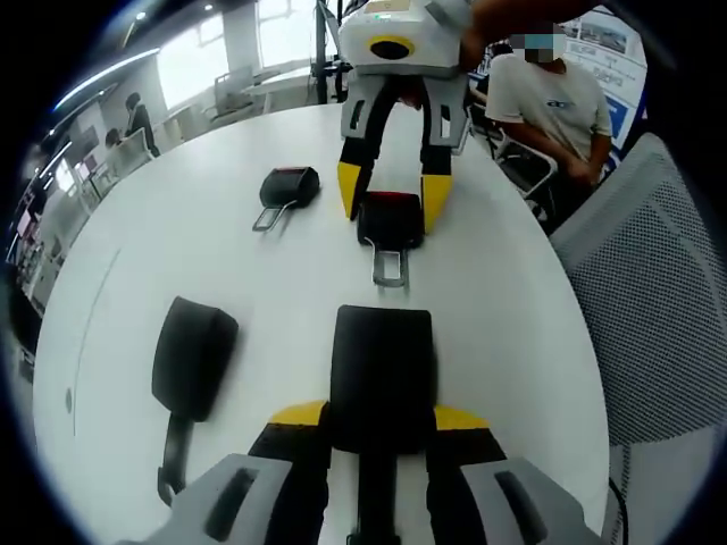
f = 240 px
Query: Let me check the distance from pixel (180, 276) to pixel (223, 237). Report lengths in cm.
Result: about 5.7 cm
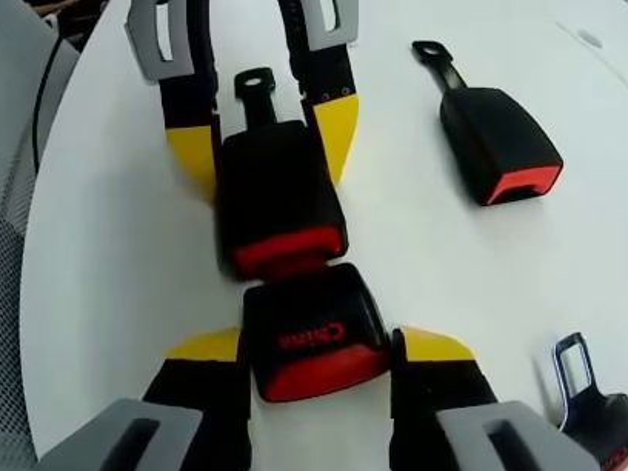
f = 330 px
Query: Let me check the distance from pixel (505, 22) to pixel (297, 262). Report lengths in cm.
Result: about 34.5 cm
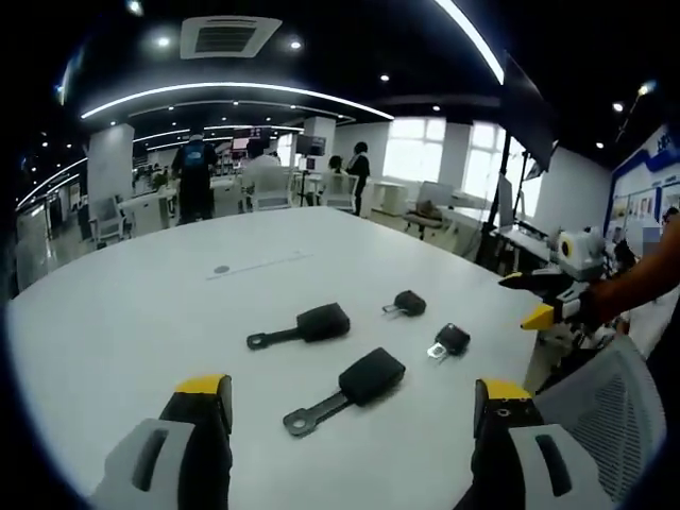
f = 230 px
Query: Let me check the distance from pixel (266, 273) to pixel (381, 175). Report lengths in cm.
Result: about 562.1 cm
